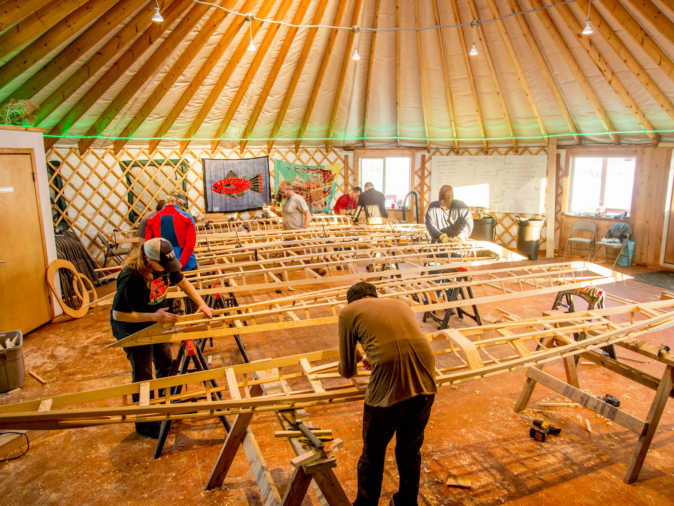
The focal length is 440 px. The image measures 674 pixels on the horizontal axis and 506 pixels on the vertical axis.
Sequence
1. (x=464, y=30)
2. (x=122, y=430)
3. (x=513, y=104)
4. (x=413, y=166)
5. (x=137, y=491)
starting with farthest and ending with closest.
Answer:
1. (x=413, y=166)
2. (x=513, y=104)
3. (x=464, y=30)
4. (x=122, y=430)
5. (x=137, y=491)

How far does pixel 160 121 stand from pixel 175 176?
42.5 inches

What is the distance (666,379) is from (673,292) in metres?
3.88

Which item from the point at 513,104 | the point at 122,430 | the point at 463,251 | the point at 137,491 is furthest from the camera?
the point at 513,104

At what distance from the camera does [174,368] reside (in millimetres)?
2846

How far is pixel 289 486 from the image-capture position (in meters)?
1.84

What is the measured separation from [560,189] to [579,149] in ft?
2.64

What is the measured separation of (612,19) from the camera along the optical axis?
5102 mm

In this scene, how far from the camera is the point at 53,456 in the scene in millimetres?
2838

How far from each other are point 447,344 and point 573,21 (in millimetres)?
4123

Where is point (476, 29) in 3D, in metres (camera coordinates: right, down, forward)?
(1.90, -3.05, 5.99)

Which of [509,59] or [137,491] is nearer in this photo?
[137,491]

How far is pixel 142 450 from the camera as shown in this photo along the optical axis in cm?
285

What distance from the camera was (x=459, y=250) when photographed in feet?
16.4

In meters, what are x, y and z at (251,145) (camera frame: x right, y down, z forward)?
(-1.76, -2.22, 9.23)

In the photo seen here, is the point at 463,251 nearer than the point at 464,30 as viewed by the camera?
Yes

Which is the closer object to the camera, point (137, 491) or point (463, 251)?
point (137, 491)

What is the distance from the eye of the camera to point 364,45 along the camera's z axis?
695 centimetres

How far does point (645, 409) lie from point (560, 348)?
4.14ft

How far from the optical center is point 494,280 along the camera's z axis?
3733 mm

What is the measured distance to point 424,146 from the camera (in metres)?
9.81

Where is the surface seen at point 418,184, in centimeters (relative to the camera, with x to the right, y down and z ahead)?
(186, -157, 1009)

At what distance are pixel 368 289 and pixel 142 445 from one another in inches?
75.7
